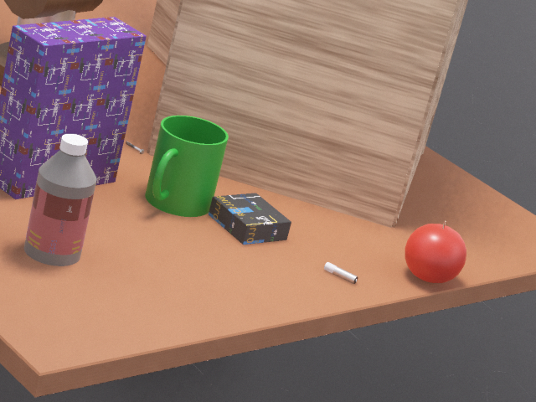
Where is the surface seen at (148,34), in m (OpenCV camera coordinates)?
(-0.193, -0.268, 2.771)

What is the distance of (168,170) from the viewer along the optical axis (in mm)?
2166

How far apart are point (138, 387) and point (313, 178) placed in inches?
31.43

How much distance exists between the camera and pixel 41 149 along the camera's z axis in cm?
211.1

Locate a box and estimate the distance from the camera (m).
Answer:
(66,96), 2.100 m

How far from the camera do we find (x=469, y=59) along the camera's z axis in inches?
197.94

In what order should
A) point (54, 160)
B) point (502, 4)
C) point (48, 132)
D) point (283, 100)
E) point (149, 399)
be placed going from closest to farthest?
point (54, 160)
point (48, 132)
point (283, 100)
point (149, 399)
point (502, 4)

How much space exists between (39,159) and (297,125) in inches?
14.27

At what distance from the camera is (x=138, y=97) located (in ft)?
8.26

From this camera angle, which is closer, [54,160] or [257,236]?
[54,160]

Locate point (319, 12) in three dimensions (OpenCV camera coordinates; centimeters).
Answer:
(6.6, -24.3, 221.5)

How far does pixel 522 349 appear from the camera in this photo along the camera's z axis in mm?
3421

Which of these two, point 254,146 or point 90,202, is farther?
point 254,146

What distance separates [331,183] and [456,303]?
0.796ft

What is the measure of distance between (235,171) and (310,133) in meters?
0.12

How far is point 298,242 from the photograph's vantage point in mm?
2196

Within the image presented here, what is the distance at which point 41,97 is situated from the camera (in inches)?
81.52

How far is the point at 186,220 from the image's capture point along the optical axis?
2178 mm

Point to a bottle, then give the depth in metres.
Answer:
(61, 205), 1.955 metres
